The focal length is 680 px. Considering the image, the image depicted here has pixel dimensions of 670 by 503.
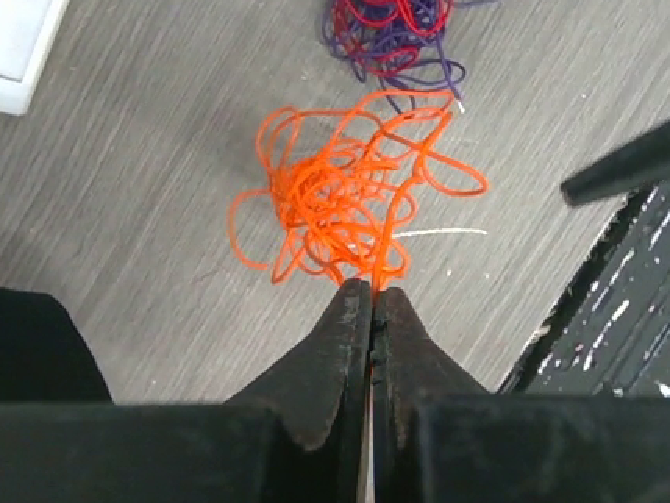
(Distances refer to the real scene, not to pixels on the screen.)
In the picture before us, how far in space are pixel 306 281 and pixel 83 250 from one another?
0.118m

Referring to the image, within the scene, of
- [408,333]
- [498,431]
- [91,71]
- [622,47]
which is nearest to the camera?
[498,431]

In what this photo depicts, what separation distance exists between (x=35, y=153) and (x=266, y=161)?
0.375 feet

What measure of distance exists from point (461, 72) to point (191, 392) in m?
0.231

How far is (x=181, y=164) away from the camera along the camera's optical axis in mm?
353

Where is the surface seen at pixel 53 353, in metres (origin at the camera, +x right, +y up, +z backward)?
(-0.110, -0.040, -0.276)

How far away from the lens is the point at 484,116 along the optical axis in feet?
1.198

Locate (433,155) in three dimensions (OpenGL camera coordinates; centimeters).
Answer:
(5.5, 5.3, -36.7)

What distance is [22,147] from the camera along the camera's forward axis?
1.124 ft

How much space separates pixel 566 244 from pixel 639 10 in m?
0.139

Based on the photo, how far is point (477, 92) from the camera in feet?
1.185

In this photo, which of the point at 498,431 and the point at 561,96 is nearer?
the point at 498,431

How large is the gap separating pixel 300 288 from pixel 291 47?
130 millimetres

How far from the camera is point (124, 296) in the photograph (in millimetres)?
368

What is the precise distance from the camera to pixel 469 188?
37.5cm

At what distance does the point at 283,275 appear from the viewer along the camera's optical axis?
1.233 feet

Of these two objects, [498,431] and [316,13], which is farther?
[316,13]

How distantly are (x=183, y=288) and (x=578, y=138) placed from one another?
23.6 cm

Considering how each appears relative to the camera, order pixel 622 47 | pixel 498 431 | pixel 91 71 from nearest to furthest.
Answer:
1. pixel 498 431
2. pixel 91 71
3. pixel 622 47

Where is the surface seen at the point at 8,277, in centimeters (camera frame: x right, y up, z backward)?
(-16.7, -1.3, -35.9)

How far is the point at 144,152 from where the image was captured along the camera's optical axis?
0.350 metres

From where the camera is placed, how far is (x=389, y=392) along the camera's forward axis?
0.277 ft
